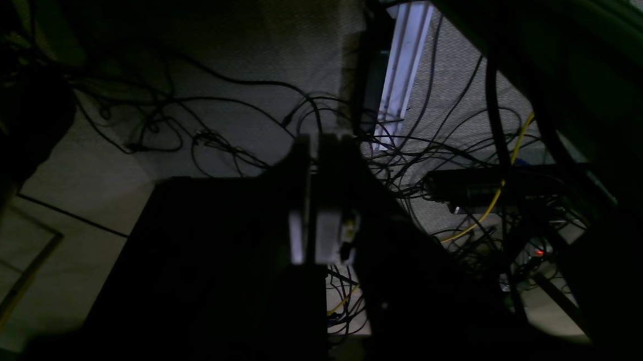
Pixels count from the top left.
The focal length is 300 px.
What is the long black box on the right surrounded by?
Tangled cables
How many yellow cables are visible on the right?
One
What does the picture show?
A dim view past a dark gripper of many tangled, mostly black cables over a greyish surface, with a pale strip near the top.
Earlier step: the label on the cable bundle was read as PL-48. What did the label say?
The label said PL-48.
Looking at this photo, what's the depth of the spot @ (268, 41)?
The spot @ (268, 41) sits about 61.4 centimetres away.
